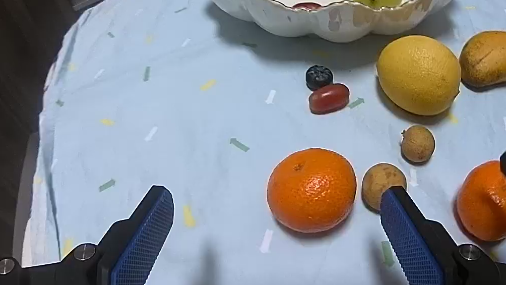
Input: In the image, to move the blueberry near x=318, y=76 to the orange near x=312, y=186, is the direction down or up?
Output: down
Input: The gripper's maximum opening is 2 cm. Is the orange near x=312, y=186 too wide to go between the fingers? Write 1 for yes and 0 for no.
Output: 1
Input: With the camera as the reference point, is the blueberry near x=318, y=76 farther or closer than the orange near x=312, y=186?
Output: farther
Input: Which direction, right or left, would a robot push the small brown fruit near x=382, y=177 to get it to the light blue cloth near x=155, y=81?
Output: left
